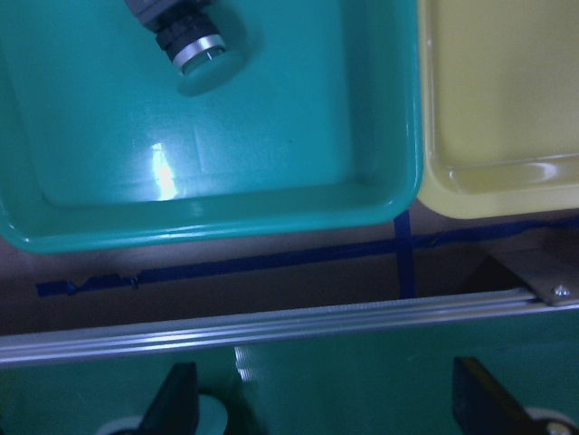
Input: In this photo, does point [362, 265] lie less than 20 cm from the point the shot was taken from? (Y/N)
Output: N
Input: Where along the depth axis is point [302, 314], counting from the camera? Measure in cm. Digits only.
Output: 22.8
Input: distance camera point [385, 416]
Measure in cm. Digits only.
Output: 22.6
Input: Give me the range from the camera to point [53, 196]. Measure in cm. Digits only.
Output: 26.4
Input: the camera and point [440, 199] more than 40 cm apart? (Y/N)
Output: N
